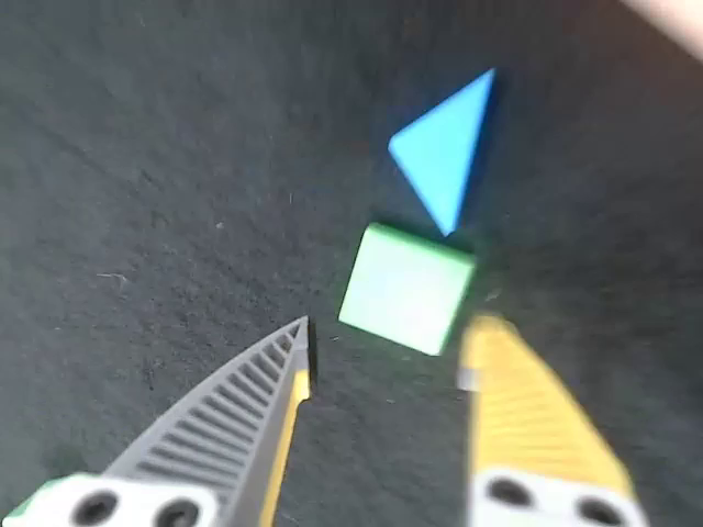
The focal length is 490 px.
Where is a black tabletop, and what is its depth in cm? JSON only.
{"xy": [165, 165], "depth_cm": 20.2}
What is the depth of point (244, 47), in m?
0.17
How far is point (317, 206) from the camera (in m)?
0.18
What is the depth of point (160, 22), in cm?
18.3
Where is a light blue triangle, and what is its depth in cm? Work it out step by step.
Pixel: (449, 149)
Edge pixels: (395, 133), (474, 154)
Size in pixels = √((474 − 395)² + (154 − 133)²) = 82 px
True size ≈ 2.4 cm
Depth = focal length × true size / size in pixels = 490 × 2.4 / 82 = 14.3 cm
